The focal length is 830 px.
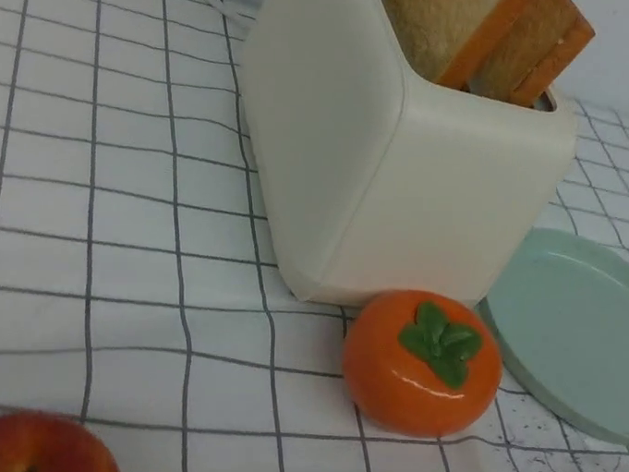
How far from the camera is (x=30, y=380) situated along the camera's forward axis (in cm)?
40.1

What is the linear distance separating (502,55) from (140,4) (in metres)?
0.322

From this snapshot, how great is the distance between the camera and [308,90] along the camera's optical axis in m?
0.483

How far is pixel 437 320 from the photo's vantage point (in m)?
0.448

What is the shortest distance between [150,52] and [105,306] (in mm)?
240

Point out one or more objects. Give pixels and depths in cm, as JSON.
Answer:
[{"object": "toaster", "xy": [394, 178], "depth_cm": 41.7}]

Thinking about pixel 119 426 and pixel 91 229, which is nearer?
pixel 119 426

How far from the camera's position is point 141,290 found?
462 mm

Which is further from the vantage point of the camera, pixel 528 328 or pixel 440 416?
pixel 528 328

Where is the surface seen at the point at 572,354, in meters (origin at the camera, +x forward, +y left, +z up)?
(0.559, -0.177, -0.081)

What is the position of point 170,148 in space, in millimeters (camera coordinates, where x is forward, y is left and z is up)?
(552, 92, 57)

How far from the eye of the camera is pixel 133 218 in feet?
1.628

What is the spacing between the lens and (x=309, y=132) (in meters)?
0.473

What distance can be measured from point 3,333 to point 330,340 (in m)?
0.172

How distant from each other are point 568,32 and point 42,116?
0.315m

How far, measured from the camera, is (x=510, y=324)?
1.815 ft

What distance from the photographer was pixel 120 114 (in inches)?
21.90
